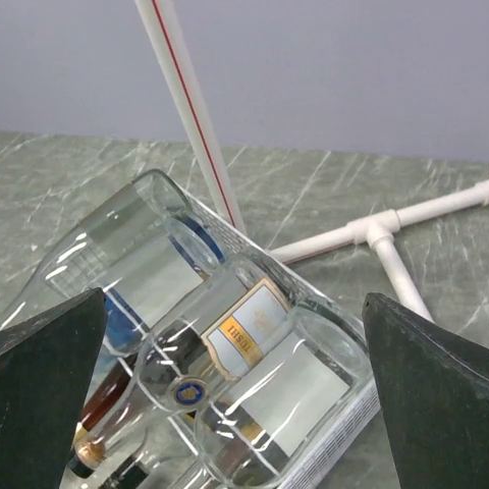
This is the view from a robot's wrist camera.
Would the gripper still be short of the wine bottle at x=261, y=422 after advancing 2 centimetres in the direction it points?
Yep.
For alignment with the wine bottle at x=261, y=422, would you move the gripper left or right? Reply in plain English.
Right for the wine bottle at x=261, y=422.
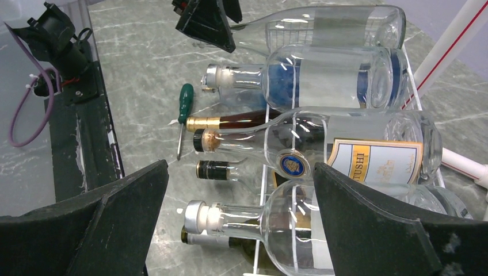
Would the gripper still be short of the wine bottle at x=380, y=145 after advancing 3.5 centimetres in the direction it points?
Yep.
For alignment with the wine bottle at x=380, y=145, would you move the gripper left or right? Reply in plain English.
Right for the wine bottle at x=380, y=145.
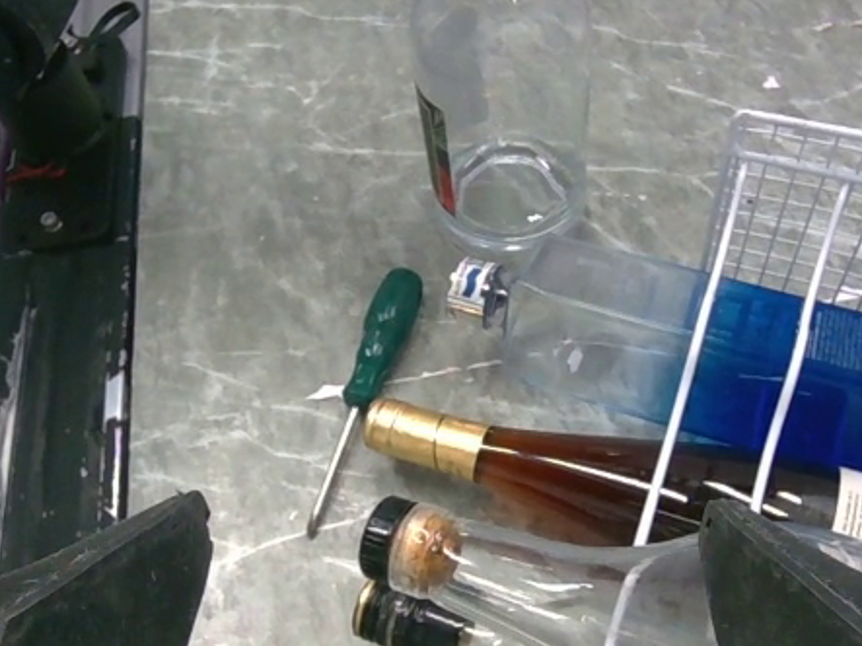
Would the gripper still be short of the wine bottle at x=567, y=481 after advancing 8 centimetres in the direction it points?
Yep.
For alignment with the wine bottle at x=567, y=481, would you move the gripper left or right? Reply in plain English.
Right for the wine bottle at x=567, y=481.
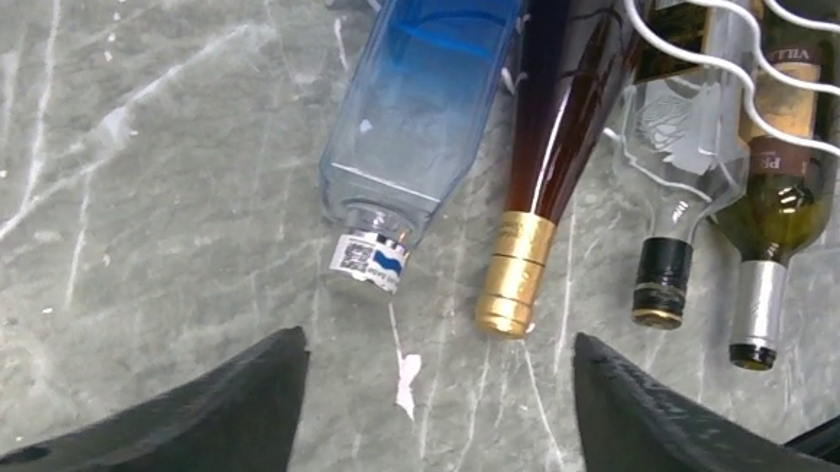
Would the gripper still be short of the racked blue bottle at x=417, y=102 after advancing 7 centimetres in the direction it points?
Yep.
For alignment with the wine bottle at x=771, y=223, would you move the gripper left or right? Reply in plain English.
Right for the wine bottle at x=771, y=223.
